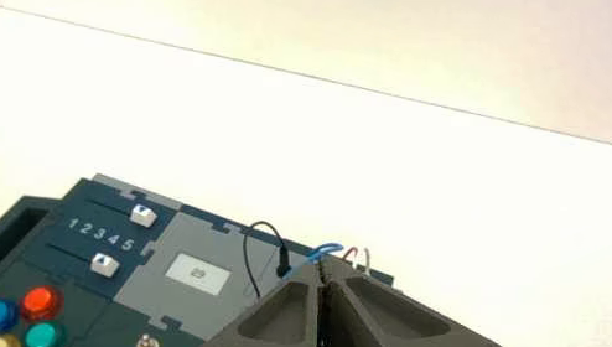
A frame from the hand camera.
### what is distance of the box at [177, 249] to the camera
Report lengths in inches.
18

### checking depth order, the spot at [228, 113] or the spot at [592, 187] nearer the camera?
spot at [592, 187]

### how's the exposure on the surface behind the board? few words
very bright, washed out

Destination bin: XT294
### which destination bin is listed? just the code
XT294

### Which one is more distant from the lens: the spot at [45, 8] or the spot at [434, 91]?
spot at [45, 8]

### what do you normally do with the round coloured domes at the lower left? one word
press

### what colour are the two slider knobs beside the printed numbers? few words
white

